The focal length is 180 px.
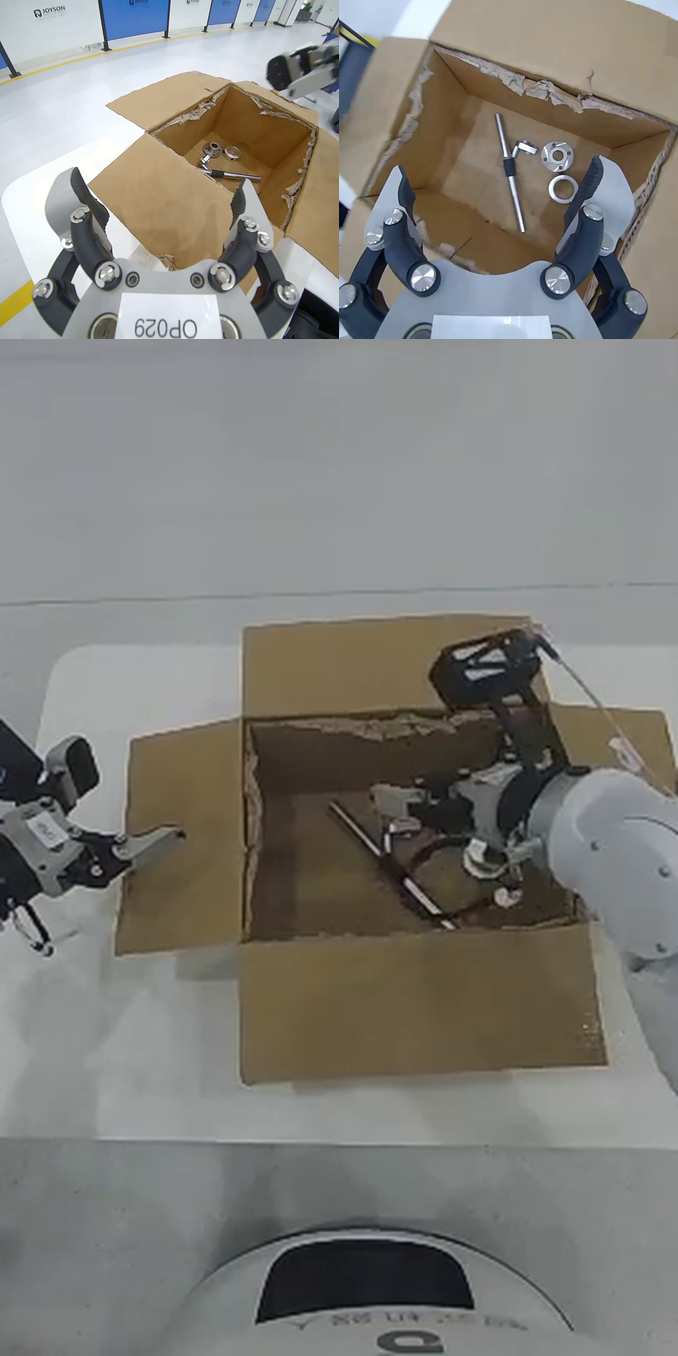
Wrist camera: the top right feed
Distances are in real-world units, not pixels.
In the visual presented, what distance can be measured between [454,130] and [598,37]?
29.1 cm

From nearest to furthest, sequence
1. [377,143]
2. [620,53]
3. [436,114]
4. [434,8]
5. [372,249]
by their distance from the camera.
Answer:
[372,249] → [620,53] → [377,143] → [436,114] → [434,8]

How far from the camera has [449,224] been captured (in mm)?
275

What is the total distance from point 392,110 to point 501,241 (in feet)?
0.839

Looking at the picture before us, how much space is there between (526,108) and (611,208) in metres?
0.248

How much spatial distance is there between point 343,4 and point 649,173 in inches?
91.77

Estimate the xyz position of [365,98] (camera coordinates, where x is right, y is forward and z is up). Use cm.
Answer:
(-21.2, 24.2, 10.3)

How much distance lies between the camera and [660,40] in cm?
17.1

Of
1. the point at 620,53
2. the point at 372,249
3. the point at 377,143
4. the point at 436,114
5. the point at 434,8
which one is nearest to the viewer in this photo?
the point at 372,249

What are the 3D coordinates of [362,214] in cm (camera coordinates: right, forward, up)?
(-18.5, 22.0, -5.8)

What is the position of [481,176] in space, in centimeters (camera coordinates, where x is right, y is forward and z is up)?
(-5.7, 36.2, -1.4)

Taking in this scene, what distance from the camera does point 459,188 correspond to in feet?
1.208

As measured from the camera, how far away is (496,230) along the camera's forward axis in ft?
1.115

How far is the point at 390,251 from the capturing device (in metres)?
0.072

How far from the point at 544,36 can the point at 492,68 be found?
68 millimetres

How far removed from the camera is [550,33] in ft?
0.615

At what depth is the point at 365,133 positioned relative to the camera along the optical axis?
0.234 metres

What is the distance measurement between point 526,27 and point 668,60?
0.156m

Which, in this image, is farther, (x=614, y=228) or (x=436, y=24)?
(x=436, y=24)

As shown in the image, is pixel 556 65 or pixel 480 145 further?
pixel 480 145

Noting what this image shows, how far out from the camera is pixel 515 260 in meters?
0.272

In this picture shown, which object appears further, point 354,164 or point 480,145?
point 480,145

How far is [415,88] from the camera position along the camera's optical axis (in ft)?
0.737
